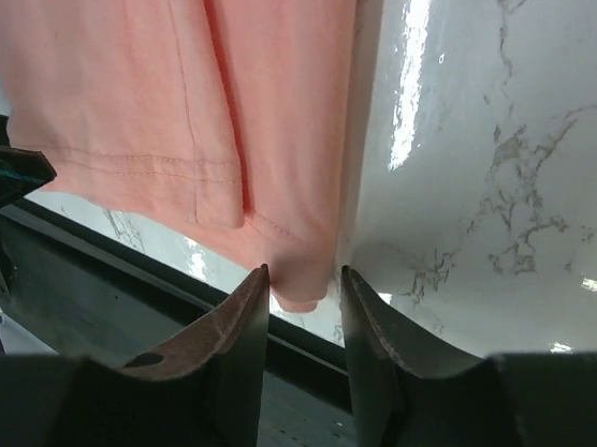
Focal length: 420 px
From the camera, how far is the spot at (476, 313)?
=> 0.128 m
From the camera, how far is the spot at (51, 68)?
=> 0.181 m
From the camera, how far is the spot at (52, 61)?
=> 0.179 m
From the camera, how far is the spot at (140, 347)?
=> 0.269 m
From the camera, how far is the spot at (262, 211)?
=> 0.146 m
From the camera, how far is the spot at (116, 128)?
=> 0.170 m
